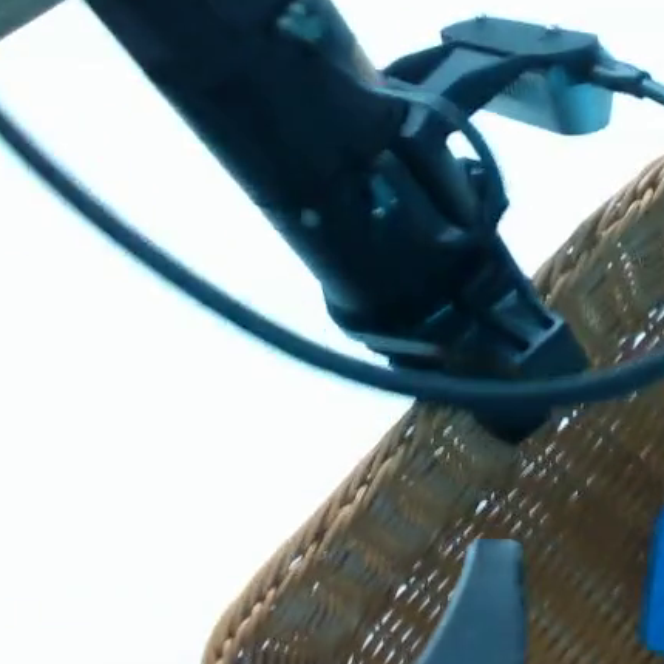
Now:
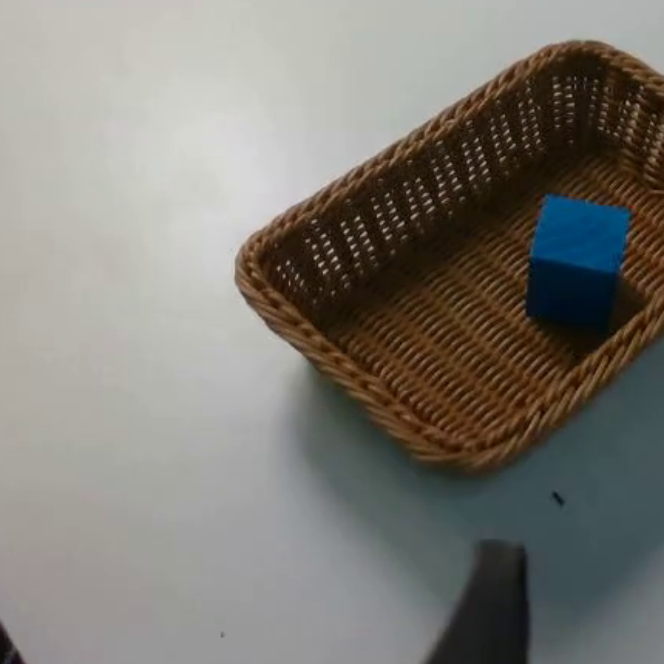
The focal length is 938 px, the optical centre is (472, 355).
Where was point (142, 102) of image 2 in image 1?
[224, 190]
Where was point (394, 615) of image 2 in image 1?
out of view
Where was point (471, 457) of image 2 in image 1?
out of view
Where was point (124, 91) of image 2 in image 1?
[203, 176]
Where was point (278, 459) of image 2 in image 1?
out of view
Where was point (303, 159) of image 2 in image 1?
hidden
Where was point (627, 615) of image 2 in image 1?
out of view
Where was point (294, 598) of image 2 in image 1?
out of view
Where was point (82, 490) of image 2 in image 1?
out of view
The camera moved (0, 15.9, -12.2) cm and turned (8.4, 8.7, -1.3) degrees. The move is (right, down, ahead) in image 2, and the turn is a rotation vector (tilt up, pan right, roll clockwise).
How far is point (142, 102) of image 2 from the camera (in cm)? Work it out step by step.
Match in image 1: (224, 190)
Lens distortion: small
With the camera's turn undone = (224, 190) rotated by (-8.4, -8.7, 1.3) degrees = (72, 317)
Parallax in y = 317 - 102 = 215 px
Pixels from centre = 317 - 355 = -38 px
Depth = (focal length · move down - pixels from centre · move ahead) / parallax = (938 · 15.9 - (-38) · (-12.2)) / 215 = (14914.2 - 463.6) / 215 = 14450.6 / 215 = 67.2 cm
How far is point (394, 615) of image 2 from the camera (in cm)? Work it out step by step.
Match in image 1: out of view, so can't triangulate
Estimated depth ≈ 45.7 cm
